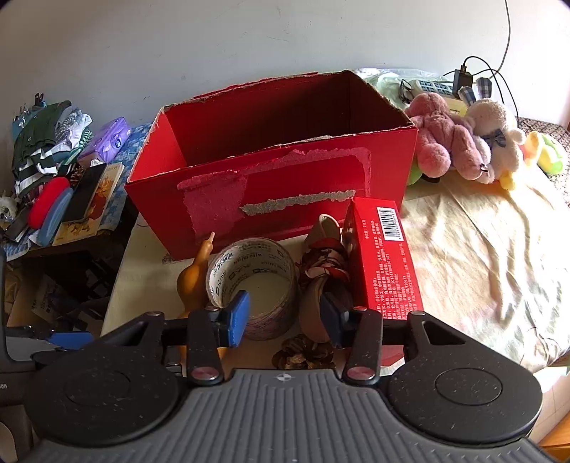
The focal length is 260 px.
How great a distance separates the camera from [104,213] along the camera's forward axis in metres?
0.415

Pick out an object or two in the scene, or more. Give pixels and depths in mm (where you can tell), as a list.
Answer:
- brown gourd [194, 278]: 243 mm
- tape roll [257, 278]: 271 mm
- big open red cardboard box [285, 171]: 231 mm
- pinecone [303, 352]: 191 mm
- small red carton [385, 263]

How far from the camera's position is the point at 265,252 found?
0.819 ft

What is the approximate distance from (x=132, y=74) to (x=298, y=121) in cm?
58.2

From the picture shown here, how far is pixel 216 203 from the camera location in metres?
0.246

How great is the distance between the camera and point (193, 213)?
0.822ft

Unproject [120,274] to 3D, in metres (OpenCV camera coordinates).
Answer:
(-0.227, 0.059, 0.311)

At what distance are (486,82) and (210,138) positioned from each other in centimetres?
46.9

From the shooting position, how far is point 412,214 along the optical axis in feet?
1.020

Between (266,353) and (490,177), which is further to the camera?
(490,177)

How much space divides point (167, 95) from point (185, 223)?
0.616 m

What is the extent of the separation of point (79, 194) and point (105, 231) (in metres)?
0.153

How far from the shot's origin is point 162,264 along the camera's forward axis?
0.311 metres

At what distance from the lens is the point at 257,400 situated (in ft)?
0.157

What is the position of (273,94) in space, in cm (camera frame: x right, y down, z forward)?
(-1.8, -19.7, 35.0)

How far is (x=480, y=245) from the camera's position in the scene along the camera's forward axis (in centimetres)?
26.8

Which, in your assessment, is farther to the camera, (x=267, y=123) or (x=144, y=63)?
(x=144, y=63)

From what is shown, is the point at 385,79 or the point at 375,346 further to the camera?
the point at 385,79
